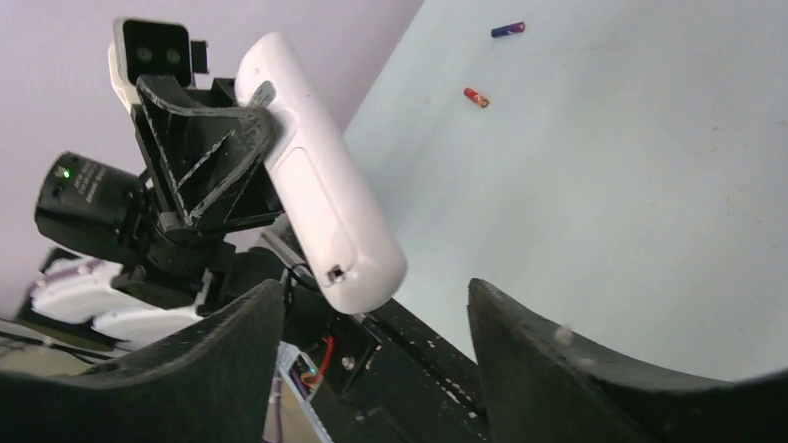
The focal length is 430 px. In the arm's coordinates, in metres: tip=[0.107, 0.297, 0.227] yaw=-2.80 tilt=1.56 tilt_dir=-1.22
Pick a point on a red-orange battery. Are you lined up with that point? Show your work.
Red-orange battery: pixel (475, 97)
Going straight down, the gripper lands at: (634, 414)
Offset right in the picture ≈ -0.039 m
Offset up in the picture ≈ 0.358 m
Picture right, in the arm's axes = (cos(yaw), sin(yaw)) = (cos(-2.80), sin(-2.80)) = (-0.942, -0.335)
Picture up, in the arm's axes = (-sin(yaw), cos(yaw)) = (0.335, -0.942)
Move = offset right × picture right + offset up × picture up = -0.039 × (-0.942, -0.335) + 0.358 × (0.335, -0.942) = (0.157, -0.324) m
Goal = tip + move = (0.107, 0.297) + (0.157, -0.324) = (0.264, -0.027) m
Length of the move = √(0.157² + (-0.324)²) = 0.360 m
Lined up (within 0.02 m)? 0.360 ≥ 0.02, so no
